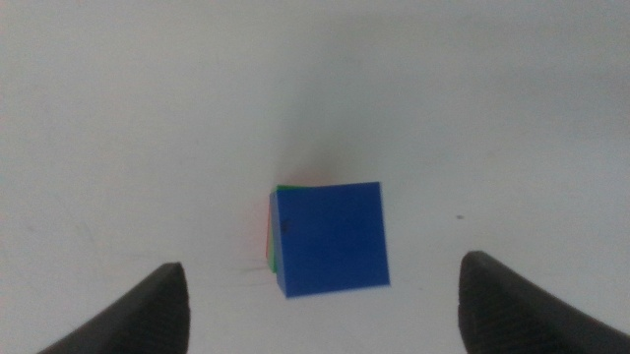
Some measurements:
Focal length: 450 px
Operator: As seen in the photo, which lies farther from the camera: point (559, 78) or the blue cube at (332, 239)? Answer in JSON.
Robot: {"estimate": "point (559, 78)"}
Operator: Estimate the distance from the camera to point (107, 110). Measure in mm. Answer in JSON.
Robot: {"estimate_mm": 331}
Operator: Depth of point (455, 288) from the viewer? Measure in mm. Answer in JSON.
Robot: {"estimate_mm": 366}
Operator: How much distance separates the camera from point (224, 45)? Measure in mm. Answer in JSON.
Robot: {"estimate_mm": 349}
